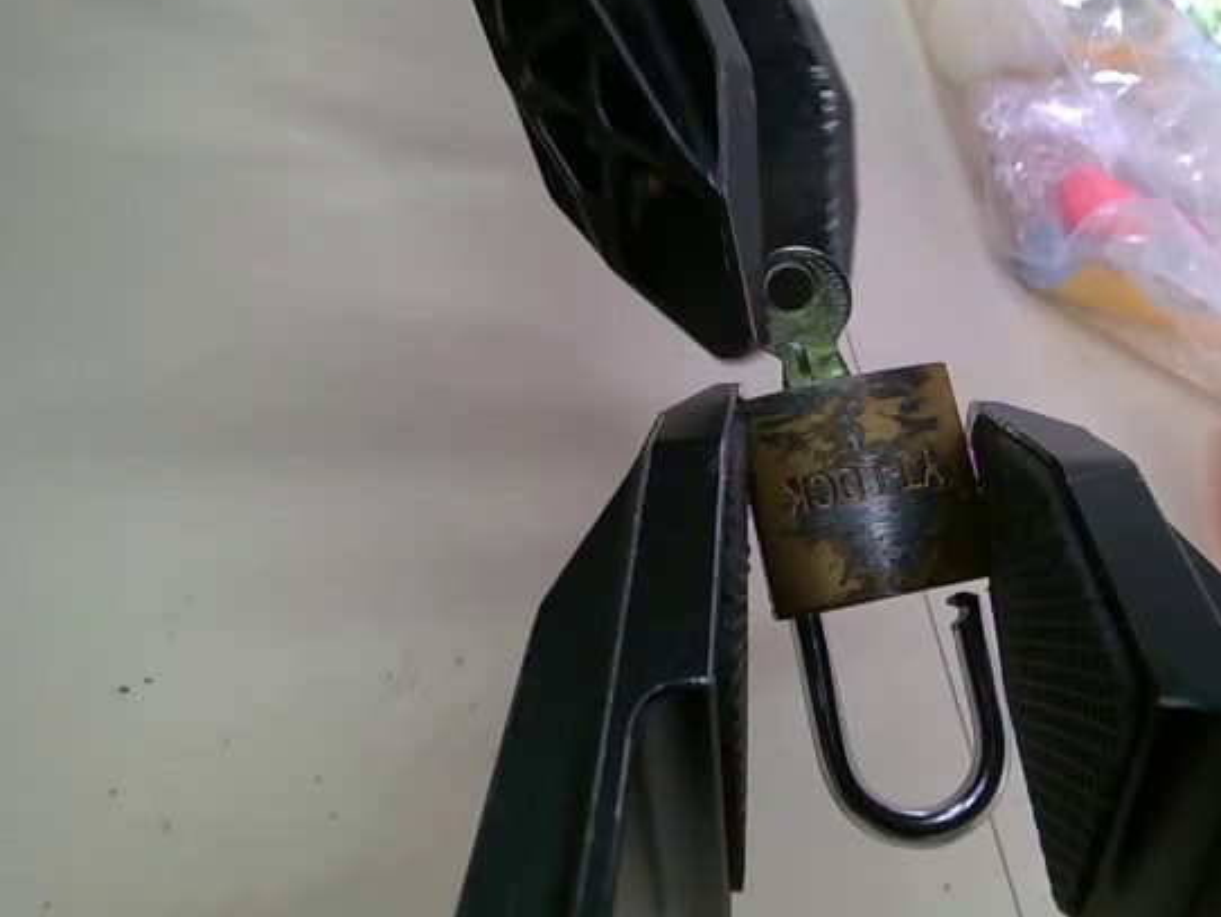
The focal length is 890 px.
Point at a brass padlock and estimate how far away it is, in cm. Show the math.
Location: (863, 481)
Opposite edges: (838, 378), (886, 596)
Size in the image = √((886 − 838)² + (596 − 378)²) = 223 px
True size ≈ 2.4 cm
Depth = focal length × true size / size in the image = 890 × 2.4 / 223 = 9.6 cm
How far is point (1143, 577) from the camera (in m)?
0.064
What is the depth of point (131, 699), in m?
0.151
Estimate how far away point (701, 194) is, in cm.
9.8
